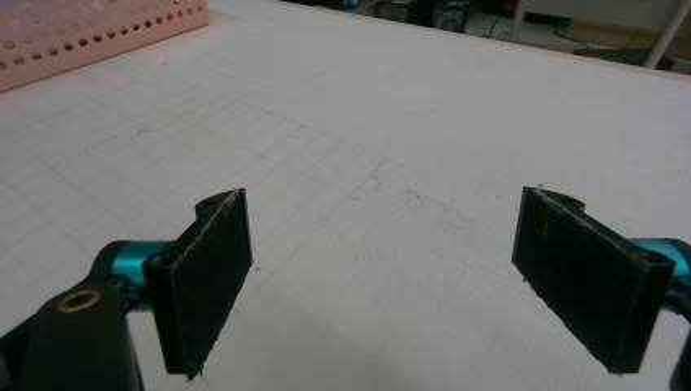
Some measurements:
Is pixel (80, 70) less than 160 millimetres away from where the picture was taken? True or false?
false
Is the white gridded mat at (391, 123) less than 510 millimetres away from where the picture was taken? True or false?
true
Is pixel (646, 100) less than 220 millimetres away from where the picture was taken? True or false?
false
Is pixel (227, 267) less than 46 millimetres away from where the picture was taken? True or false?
false
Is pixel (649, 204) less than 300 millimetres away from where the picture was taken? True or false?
true
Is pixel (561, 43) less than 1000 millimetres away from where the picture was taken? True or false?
false
